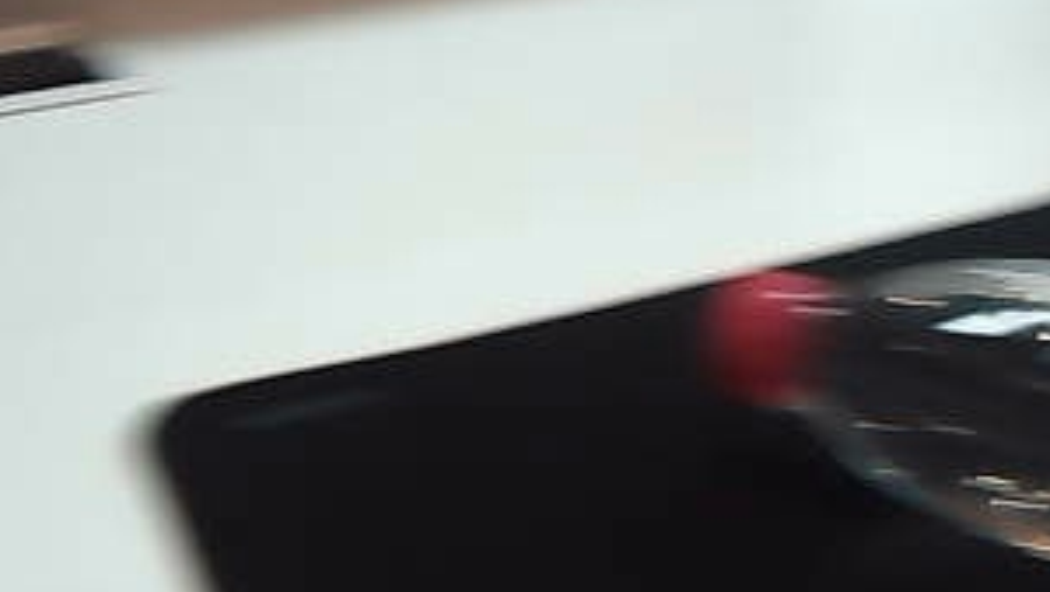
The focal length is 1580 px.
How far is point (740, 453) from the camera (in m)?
0.386
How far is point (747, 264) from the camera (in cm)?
47.8
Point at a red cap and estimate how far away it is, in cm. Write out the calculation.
Position in the image: (761, 324)
Edges: (739, 397), (779, 270)
Span in the image = √((779 - 739)² + (397 - 270)²) = 133 px
Physical span ≈ 3.0 cm
Depth = focal length × physical span / span in the image = 1580 × 3.0 / 133 = 35.6 cm
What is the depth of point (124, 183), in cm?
53.0
